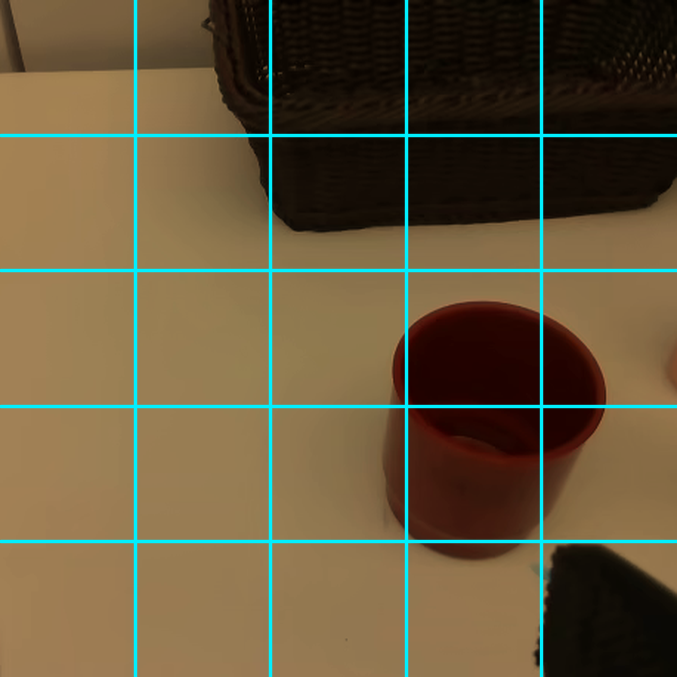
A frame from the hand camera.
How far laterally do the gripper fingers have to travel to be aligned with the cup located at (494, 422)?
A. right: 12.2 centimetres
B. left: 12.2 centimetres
A.
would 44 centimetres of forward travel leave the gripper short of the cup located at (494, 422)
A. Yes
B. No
B.
